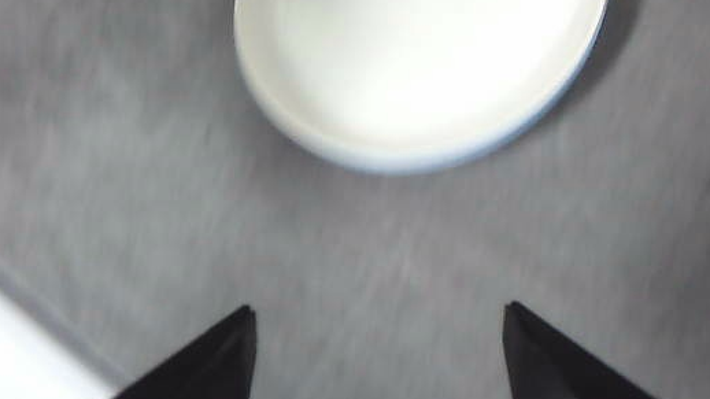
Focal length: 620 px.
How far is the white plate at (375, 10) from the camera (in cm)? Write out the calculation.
Physical size ≈ 19.9 cm
Opposite edges: (236, 10), (602, 10)
Size in pixels = 602 - 236 = 366 px
Depth = focal length · physical size / size in pixels = 620 · 19.9 / 366 = 33.7 cm
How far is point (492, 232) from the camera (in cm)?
31.2
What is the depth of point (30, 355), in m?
0.384
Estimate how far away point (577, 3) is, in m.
0.304
